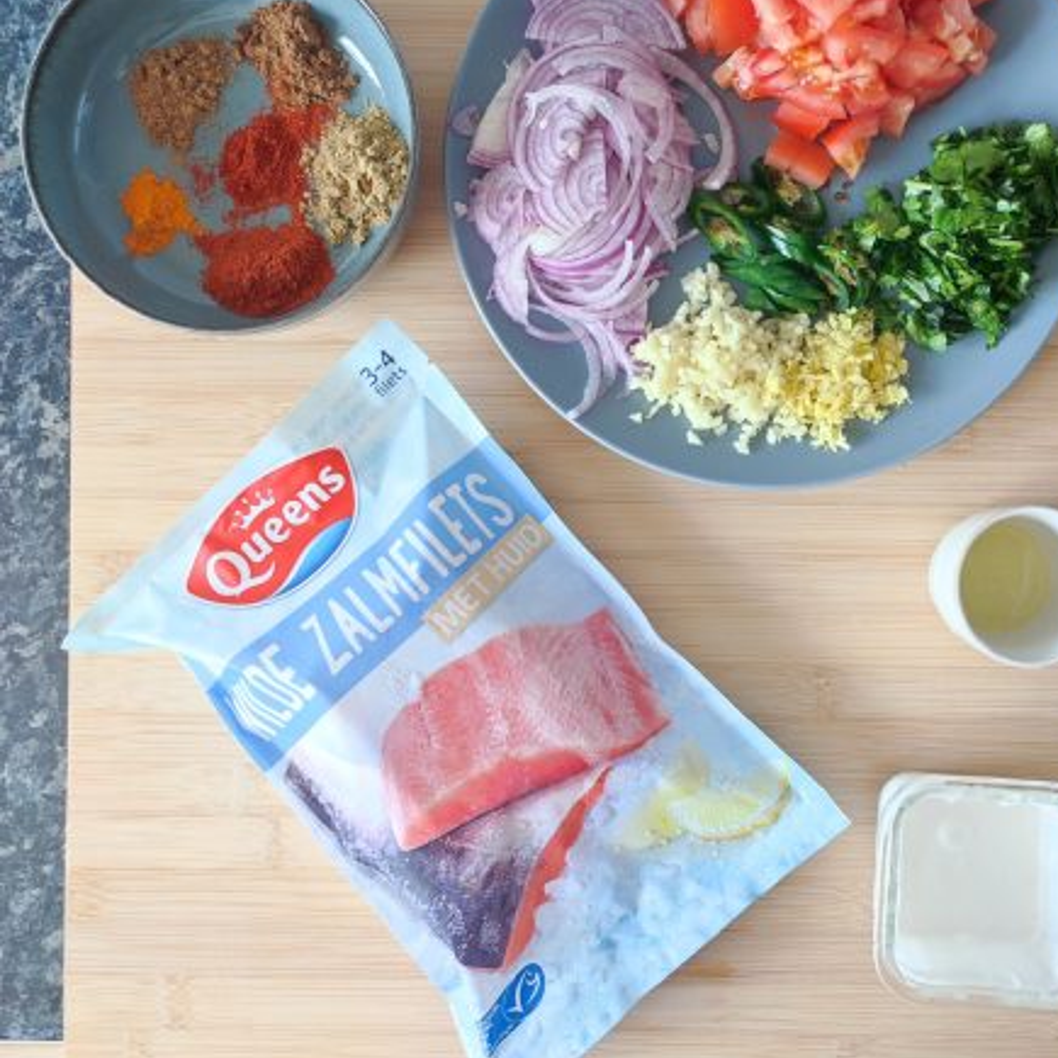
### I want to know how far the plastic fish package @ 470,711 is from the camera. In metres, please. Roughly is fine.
0.83 metres

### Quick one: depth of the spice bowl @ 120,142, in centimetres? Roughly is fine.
83 centimetres

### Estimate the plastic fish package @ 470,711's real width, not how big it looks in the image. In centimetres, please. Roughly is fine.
16 centimetres

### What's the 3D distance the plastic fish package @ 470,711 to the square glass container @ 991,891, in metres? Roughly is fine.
0.22 metres

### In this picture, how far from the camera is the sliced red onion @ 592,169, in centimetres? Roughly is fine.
80 centimetres

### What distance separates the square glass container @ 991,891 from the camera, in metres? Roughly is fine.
0.82 metres

